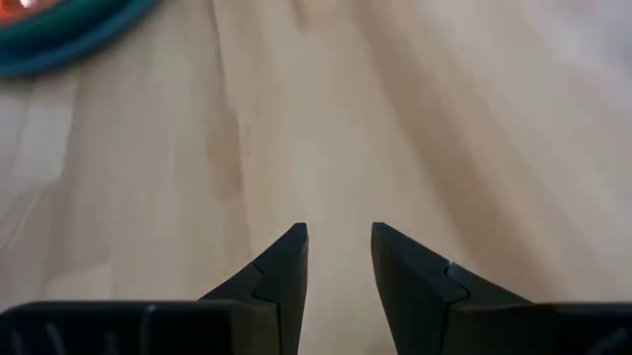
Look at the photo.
Query: I need to know which of pixel (40, 154) and pixel (68, 288) is farther from the camera. Reply in plain English.
Result: Pixel (40, 154) lies farther out.
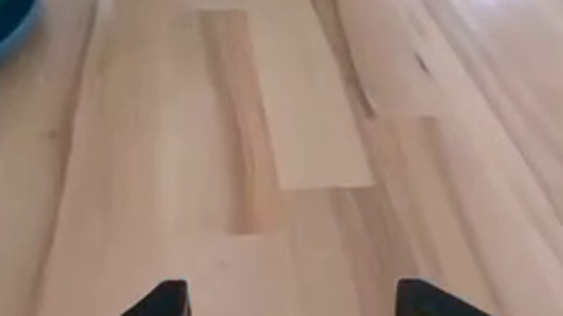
Query: I need to know which of pixel (477, 83) and pixel (490, 237) is farther from the camera. Reply in plain English.
Result: Pixel (477, 83) lies farther out.
